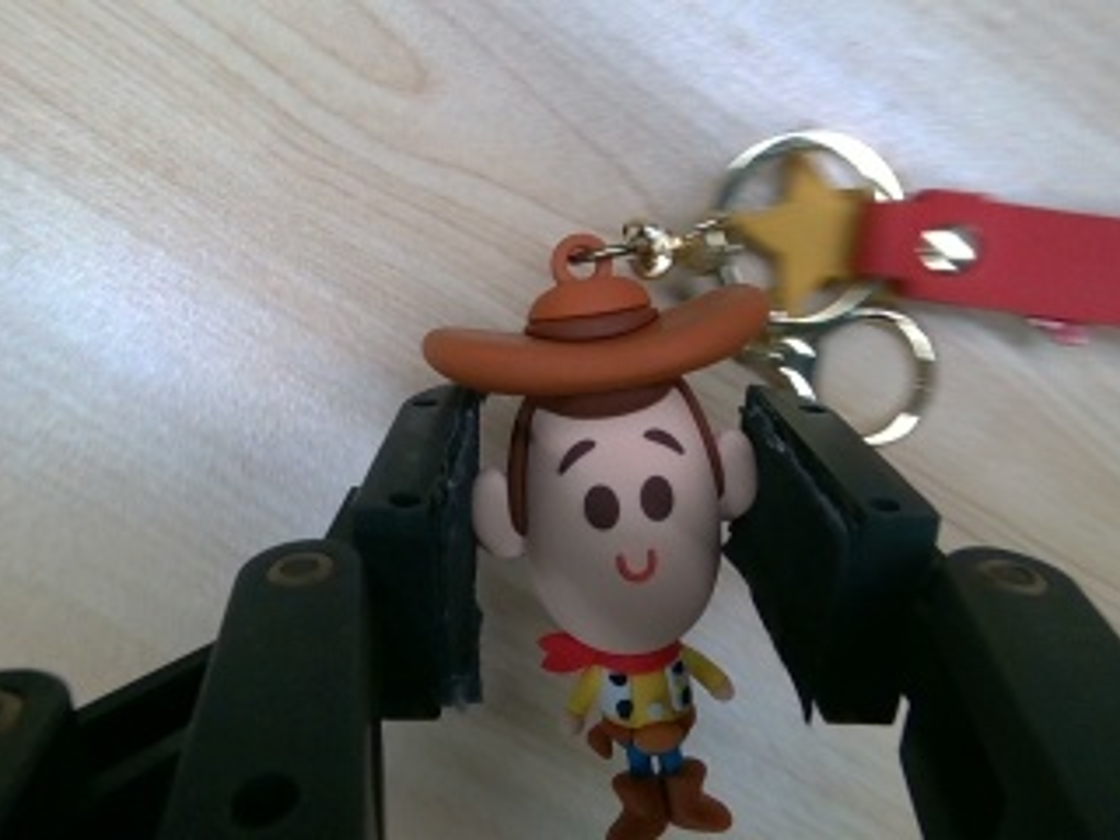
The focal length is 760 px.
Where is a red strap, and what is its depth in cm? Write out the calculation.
Location: (1072, 267)
Opposite edges: (1070, 321), (1086, 214)
Span in pixels = sqrt((1086 - 1070)^2 + (321 - 214)^2) = 108 px
Actual span: about 1.6 cm
Depth = focal length * actual span / span in pixels = 760 * 1.6 / 108 = 11.3 cm
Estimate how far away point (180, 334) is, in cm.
12.3
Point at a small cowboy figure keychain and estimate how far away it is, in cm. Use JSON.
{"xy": [624, 484], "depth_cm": 8.3}
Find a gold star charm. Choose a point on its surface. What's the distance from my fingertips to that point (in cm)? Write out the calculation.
Where the fingertips would meet: at (608, 464), depth: about 11.2 cm
Gold star charm: at (799, 232), depth: about 12.1 cm
Forward = object depth - fingertip depth = 12.1 - 11.2 = 0.9 cm
Right of the fingertips: about 3.1 cm
Down from the fingertips: about -3.6 cm
Total distance = sqrt(forward^2 + right^2 + down^2) = sqrt(0.9^2 + 3.1^2 + (-3.6)^2) = 4.8 cm
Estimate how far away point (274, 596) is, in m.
0.07
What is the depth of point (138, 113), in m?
0.12
